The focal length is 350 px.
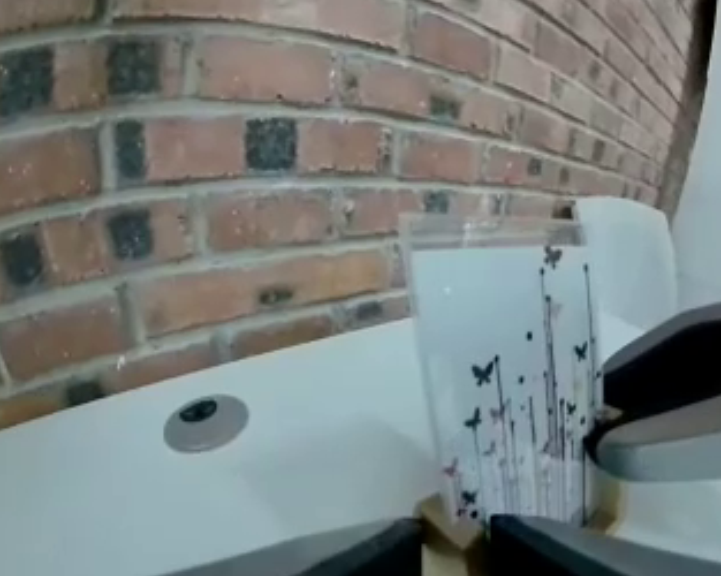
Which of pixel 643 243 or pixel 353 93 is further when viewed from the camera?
pixel 643 243

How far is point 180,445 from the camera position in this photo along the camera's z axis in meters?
0.208

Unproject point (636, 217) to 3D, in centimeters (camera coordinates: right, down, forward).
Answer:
(53.2, -16.6, 56.0)

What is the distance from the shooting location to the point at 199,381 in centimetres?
27.5

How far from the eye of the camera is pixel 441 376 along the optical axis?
86mm

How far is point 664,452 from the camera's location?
82 millimetres

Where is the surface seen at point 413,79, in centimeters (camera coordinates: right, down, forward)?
(4.2, -20.1, 32.1)

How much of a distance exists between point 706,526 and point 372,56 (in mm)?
435

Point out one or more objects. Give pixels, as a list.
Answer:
- panel (505, 376)

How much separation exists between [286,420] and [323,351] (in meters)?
0.093

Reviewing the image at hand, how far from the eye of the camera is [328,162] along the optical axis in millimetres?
312

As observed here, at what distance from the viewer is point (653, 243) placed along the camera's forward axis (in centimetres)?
58.5

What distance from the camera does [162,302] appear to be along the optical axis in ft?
0.918

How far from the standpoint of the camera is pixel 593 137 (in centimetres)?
48.7

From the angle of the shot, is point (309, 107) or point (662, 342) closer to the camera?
point (662, 342)

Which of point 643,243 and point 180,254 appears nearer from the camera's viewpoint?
point 180,254

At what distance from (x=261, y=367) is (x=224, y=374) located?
0.030 meters

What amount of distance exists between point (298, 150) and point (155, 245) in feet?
0.434
